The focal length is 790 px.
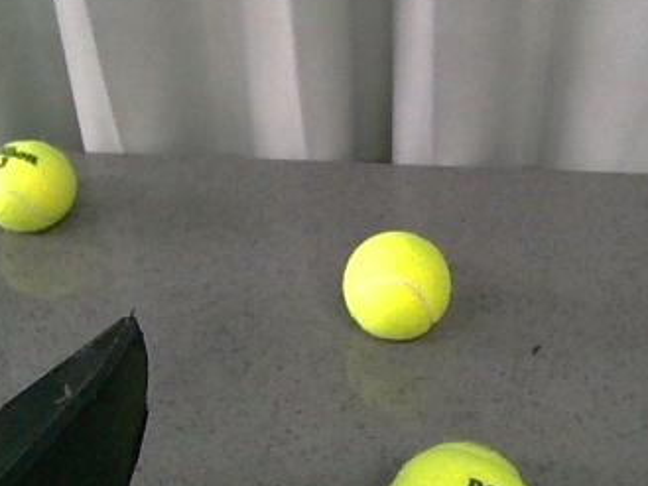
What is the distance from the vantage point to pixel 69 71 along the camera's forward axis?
0.69 metres

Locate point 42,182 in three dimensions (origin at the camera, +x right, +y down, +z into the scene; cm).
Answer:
(-20.7, -4.6, 59.9)

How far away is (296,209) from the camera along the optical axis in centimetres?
65.1

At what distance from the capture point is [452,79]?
0.64 meters

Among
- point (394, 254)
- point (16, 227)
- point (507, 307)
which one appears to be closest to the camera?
point (394, 254)

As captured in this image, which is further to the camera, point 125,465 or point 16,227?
point 16,227

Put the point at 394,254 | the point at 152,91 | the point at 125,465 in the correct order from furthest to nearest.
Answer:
1. the point at 152,91
2. the point at 394,254
3. the point at 125,465

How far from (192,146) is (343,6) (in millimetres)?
213

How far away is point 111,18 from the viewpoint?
65.1cm

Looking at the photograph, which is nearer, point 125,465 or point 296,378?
point 125,465

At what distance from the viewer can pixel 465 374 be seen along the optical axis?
0.48 metres

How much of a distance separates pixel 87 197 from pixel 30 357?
193 millimetres

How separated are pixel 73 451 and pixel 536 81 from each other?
2.095ft

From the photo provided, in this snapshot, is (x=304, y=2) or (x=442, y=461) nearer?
(x=442, y=461)

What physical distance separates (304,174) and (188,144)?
0.13 metres

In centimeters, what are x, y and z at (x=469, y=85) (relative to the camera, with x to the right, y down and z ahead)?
(12.4, -13.4, 65.0)

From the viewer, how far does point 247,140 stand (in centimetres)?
73.8

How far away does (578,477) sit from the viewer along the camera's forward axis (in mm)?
418

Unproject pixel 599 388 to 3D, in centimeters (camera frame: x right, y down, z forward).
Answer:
(16.6, 8.8, 46.8)

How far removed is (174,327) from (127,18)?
281 millimetres

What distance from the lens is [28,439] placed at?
7.9 centimetres

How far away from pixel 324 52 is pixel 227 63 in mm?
98

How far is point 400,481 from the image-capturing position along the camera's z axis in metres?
0.36
